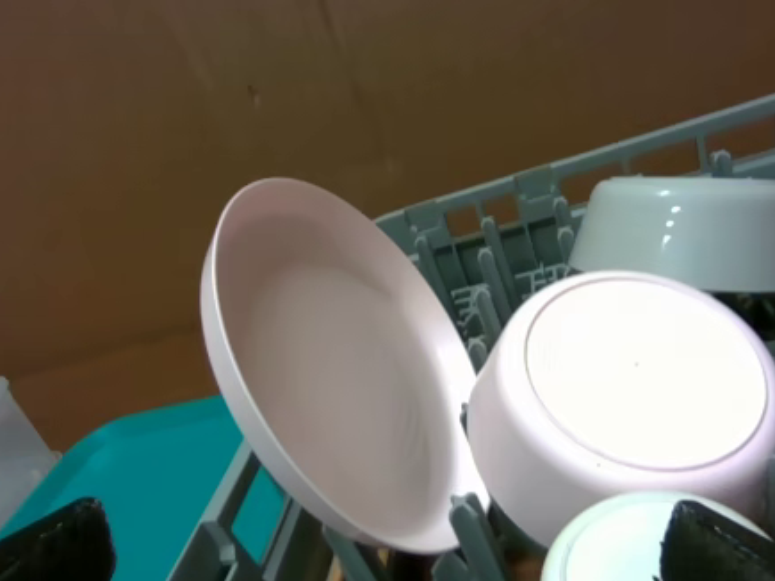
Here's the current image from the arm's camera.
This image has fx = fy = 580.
Operator: Say whether the arm needs to shift left or right to align with the plate @ <337, 392>. Tell me briefly.
Robot: Left!
Operator: How much does the wrist need to advance for the fingertips to be even with the plate @ <337, 392>? Tell me briefly.
Robot: 15.1 centimetres ahead.
